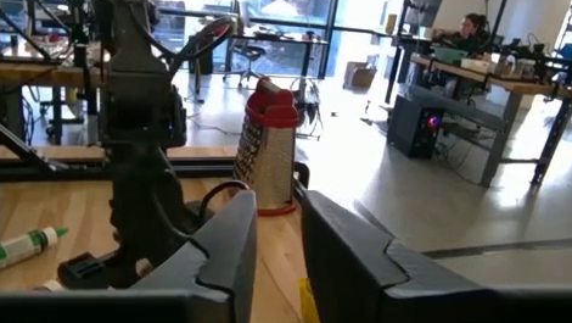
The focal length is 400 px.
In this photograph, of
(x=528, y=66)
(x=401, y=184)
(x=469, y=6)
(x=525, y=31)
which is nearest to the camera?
(x=401, y=184)

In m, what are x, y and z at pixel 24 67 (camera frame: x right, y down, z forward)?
(-1.112, -0.398, 1.570)

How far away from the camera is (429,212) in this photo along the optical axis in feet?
8.948

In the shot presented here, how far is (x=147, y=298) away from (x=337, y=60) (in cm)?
493.2

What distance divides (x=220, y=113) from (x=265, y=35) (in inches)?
41.78

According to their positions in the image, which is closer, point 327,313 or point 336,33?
point 327,313

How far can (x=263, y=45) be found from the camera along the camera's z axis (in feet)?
14.594

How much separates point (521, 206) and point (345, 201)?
4.394 ft

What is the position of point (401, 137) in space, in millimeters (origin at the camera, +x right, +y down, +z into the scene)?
(1044, -229, 3743)

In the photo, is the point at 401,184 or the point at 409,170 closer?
the point at 401,184

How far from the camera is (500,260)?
2323 millimetres

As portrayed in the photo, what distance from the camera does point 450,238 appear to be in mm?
2468

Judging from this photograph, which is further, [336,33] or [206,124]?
[336,33]

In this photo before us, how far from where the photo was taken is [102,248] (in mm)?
603

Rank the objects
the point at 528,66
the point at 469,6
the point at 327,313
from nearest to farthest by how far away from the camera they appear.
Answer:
the point at 327,313 < the point at 528,66 < the point at 469,6

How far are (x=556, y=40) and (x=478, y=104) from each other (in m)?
0.930

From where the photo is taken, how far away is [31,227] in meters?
0.620

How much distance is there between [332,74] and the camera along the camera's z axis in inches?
190.11

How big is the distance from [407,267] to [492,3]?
4990mm

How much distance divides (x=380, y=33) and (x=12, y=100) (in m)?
3.691

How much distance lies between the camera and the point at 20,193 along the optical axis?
70.5 centimetres

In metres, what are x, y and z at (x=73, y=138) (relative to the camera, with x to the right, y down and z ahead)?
(-1.449, -0.156, 2.575)

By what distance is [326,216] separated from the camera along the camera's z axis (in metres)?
0.089
